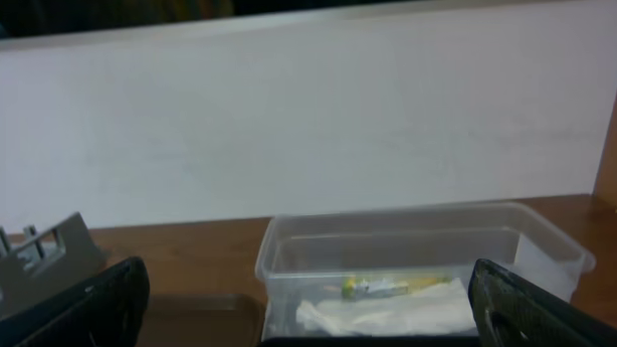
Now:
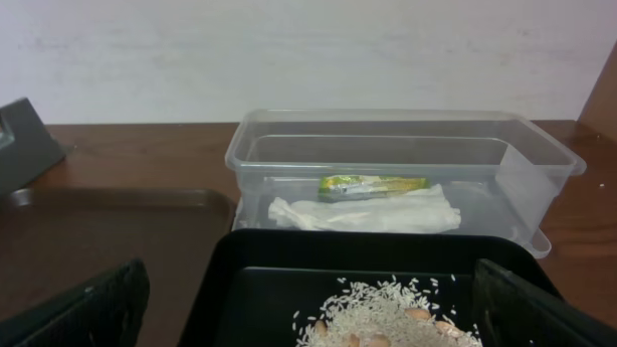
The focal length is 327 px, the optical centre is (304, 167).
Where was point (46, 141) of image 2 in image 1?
[91, 249]
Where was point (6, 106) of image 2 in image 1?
[62, 222]
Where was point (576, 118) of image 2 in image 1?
[590, 191]
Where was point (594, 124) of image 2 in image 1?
[609, 197]
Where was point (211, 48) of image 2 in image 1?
[236, 154]
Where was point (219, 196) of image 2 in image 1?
[248, 299]
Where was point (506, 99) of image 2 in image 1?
[516, 178]
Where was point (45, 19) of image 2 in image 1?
[98, 141]
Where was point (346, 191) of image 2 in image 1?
[368, 289]
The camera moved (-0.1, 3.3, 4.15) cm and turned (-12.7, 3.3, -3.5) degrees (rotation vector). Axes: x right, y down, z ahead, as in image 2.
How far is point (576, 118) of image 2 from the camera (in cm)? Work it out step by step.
In image 1: (590, 191)
Lens distortion: small
Corrected for the turn = (590, 191) rotated by (12.7, -3.3, 3.5) degrees = (559, 135)
Disparity in x = 559 − 576 = -17 px
Pixels from centre = 559 − 304 = 255 px
Depth = (focal length × move right − pixels from centre × move ahead) ÷ disparity = (327 × (-0.1) − 255 × 4.15) ÷ (-17) = (-32.7 − 1058.25) ÷ (-17) = -1090.95 ÷ (-17) = 64.2 cm
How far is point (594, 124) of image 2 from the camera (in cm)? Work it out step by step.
In image 1: (609, 197)
Lens distortion: small
Corrected for the turn = (609, 197) rotated by (12.7, -3.3, 3.5) degrees = (575, 142)
Disparity in x = 575 − 594 = -19 px
Pixels from centre = 575 − 304 = 271 px
Depth = (focal length × move right − pixels from centre × move ahead) ÷ disparity = (327 × (-0.1) − 271 × 4.15) ÷ (-19) = (-32.7 − 1124.65) ÷ (-19) = -1157.35 ÷ (-19) = 60.9 cm
